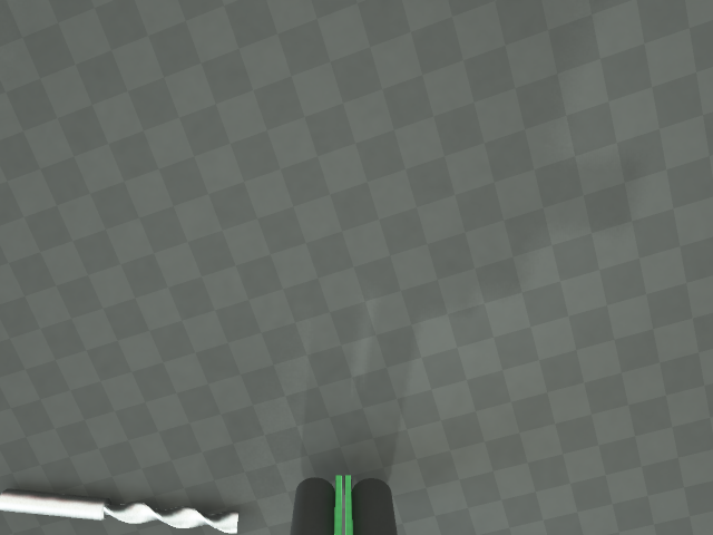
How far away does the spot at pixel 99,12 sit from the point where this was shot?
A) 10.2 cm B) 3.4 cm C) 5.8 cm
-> A)
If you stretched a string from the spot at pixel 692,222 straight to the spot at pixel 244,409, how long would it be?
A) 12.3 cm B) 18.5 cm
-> A)
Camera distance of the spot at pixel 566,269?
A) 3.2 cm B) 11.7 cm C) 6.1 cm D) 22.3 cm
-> B)
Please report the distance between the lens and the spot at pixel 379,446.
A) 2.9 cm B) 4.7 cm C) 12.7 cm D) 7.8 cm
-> C)
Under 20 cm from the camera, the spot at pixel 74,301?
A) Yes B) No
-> A)
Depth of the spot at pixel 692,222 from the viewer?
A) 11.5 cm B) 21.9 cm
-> A)
